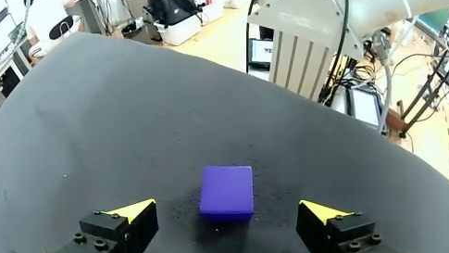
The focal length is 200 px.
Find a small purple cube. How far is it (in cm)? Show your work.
Position in the image: (227, 190)
Endpoints: (201, 193), (252, 193)
Size in the image = 252 − 201 = 51 px
Actual size ≈ 3.0 cm
Distance from the camera = focal length × actual size / size in the image = 200 × 3.0 / 51 = 11.8 cm
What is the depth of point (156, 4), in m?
1.341
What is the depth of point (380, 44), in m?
0.323
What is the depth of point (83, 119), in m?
0.194
